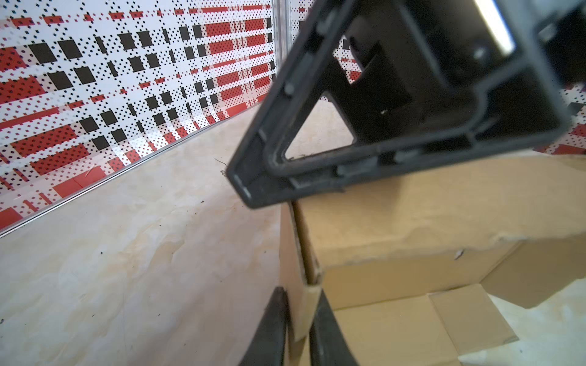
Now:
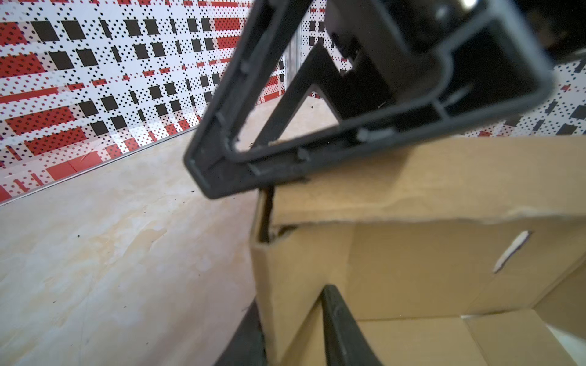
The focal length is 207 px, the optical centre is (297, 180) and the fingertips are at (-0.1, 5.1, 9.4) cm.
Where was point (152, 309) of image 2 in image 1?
[184, 314]
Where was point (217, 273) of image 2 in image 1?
[237, 278]
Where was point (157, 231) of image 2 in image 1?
[175, 242]
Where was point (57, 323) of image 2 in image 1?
[101, 334]
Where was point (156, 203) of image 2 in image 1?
[169, 216]
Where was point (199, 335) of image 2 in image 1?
[227, 334]
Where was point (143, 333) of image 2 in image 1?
[179, 336]
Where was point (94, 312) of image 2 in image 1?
[132, 322]
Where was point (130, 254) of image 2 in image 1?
[154, 266]
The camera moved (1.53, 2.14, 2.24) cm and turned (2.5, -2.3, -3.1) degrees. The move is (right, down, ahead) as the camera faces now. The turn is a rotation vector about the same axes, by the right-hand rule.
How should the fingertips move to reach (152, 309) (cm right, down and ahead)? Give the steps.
Match in image 1: (184, 314)
Lens distortion: small
Corrected for the turn = (184, 314) rotated by (-2.5, 2.3, 3.1) degrees = (184, 318)
Shift in x = 184 − 152 = 32 px
Pixels from centre = 184 − 297 = -113 px
Depth = (focal length × move right − pixels from centre × move ahead) ÷ shift = (207 × 1.53 − (-113) × 2.24) ÷ 32 = (316.71 − (-253.12)) ÷ 32 = 569.83 ÷ 32 = 17.8 cm
Right of the camera ≈ -12.5 cm
Down from the camera ≈ 10.4 cm
Offset = (right, down, depth) − fingertips = (-12.5, 10.4, 17.8) − (-0.1, 5.1, 9.4) = (-12.4, 5.3, 8.4) cm
Would the fingertips close on that exact spot? no
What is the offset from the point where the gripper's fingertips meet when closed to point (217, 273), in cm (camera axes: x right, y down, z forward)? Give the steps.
Match in image 1: (237, 278)
Lens distortion: small
Corrected for the turn = (237, 278) rotated by (-2.5, 2.3, 3.1) degrees = (239, 285)
Shift in x = 239 − 217 = 22 px
Pixels from centre = 239 − 297 = -58 px
Depth = (focal length × move right − pixels from centre × move ahead) ÷ shift = (207 × 1.53 − (-58) × 2.24) ÷ 22 = (316.71 − (-129.92)) ÷ 22 = 446.63 ÷ 22 = 20.3 cm
Right of the camera ≈ -7.8 cm
Down from the camera ≈ 8.5 cm
Offset = (right, down, depth) − fingertips = (-7.8, 8.5, 20.3) − (-0.1, 5.1, 9.4) = (-7.7, 3.4, 10.9) cm
Would the fingertips close on that exact spot? no
